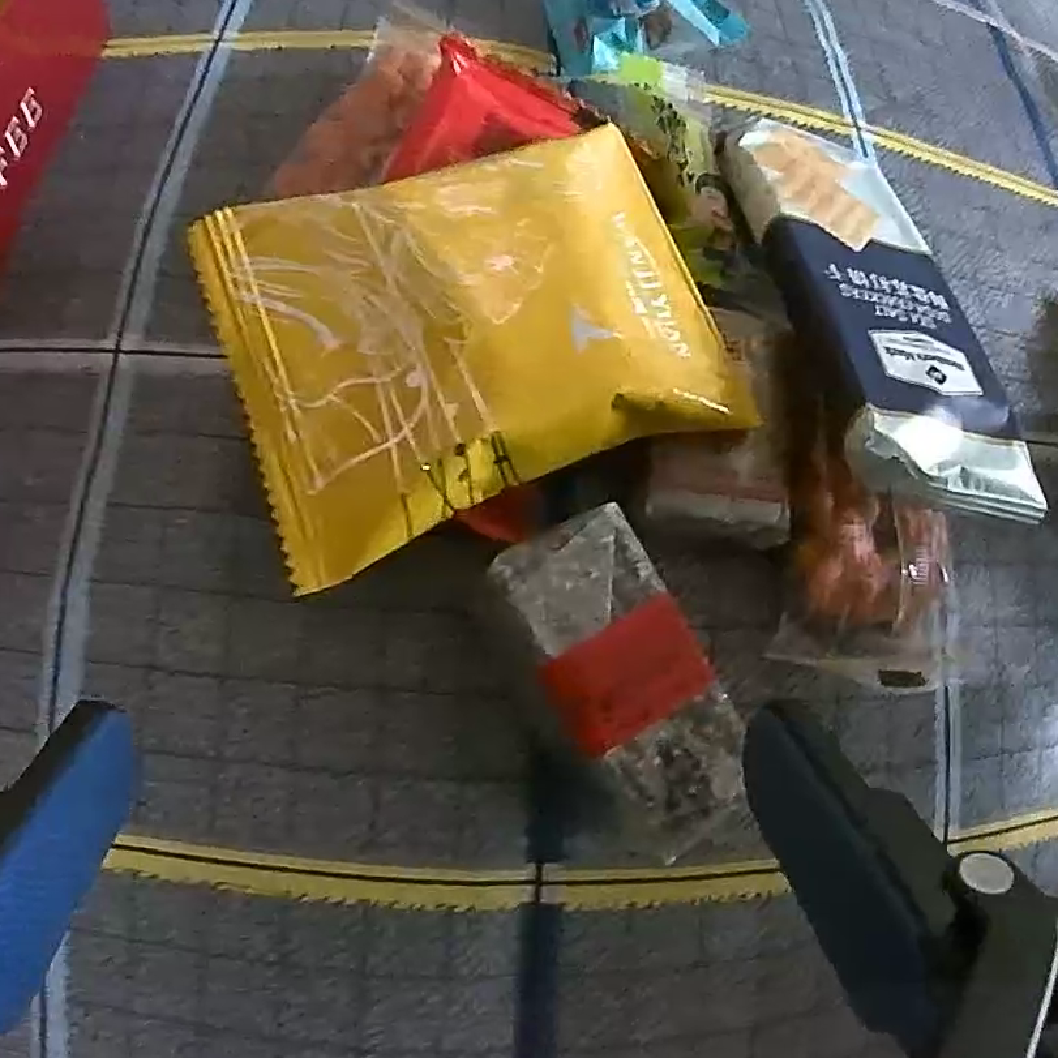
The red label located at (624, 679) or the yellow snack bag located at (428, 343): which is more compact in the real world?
the red label

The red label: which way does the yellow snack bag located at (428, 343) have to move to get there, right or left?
right

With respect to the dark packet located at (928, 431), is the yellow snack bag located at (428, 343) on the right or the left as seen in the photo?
left

